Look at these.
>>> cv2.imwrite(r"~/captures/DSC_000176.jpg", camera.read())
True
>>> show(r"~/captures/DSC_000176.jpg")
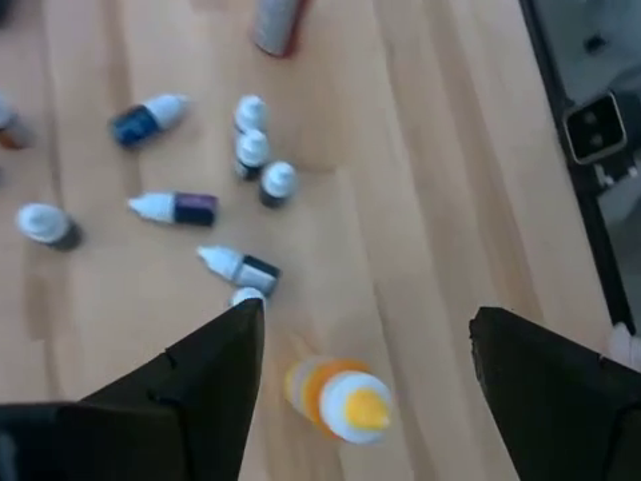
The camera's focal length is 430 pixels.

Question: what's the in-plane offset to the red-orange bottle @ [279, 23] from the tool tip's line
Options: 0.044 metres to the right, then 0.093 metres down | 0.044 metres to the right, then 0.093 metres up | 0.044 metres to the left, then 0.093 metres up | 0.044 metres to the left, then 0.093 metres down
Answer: 0.044 metres to the left, then 0.093 metres up

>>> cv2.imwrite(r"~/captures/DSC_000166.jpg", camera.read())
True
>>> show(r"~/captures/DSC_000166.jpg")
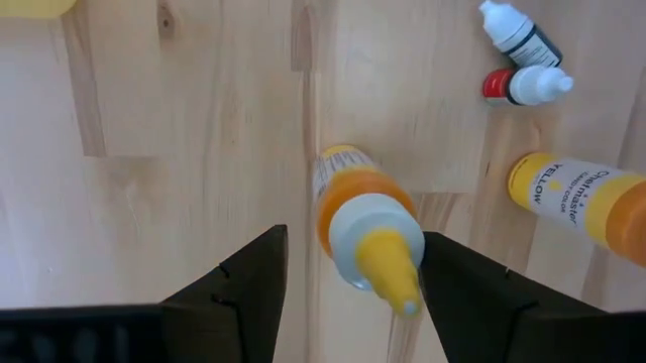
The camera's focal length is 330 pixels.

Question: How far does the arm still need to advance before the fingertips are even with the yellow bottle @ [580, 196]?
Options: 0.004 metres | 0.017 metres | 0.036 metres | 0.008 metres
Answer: 0.036 metres

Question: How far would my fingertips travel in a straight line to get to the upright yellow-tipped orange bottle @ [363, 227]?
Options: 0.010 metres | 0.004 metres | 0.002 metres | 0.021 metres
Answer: 0.021 metres

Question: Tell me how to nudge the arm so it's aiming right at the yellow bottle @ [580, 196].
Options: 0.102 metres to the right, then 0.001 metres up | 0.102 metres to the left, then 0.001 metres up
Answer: 0.102 metres to the right, then 0.001 metres up

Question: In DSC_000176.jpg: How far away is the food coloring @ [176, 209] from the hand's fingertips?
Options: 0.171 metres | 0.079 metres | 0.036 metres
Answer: 0.171 metres

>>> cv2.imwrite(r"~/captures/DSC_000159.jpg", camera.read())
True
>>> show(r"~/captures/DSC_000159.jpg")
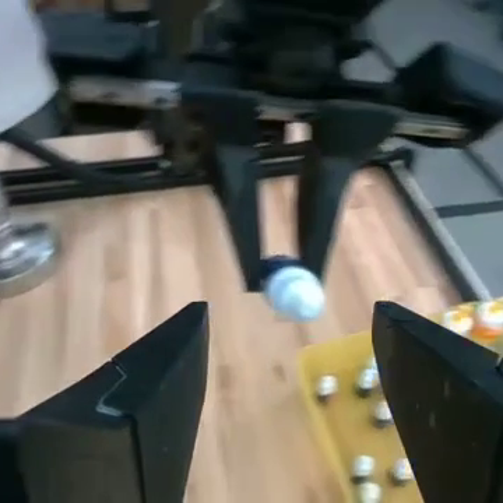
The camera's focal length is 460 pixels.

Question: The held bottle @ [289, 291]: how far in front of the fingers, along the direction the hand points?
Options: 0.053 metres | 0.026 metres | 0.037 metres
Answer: 0.037 metres

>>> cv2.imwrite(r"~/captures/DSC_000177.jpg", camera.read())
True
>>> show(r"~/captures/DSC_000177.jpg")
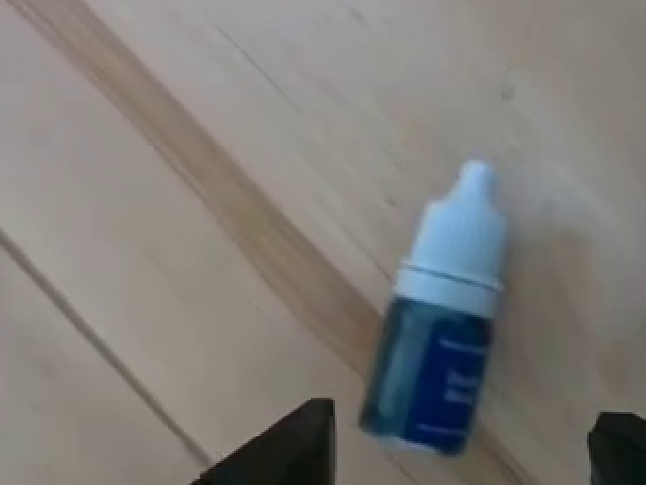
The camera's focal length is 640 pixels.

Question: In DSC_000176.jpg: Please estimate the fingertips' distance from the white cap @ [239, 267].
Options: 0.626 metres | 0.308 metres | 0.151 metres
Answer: 0.151 metres

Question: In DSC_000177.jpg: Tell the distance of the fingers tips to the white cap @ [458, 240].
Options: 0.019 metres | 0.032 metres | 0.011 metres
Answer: 0.032 metres

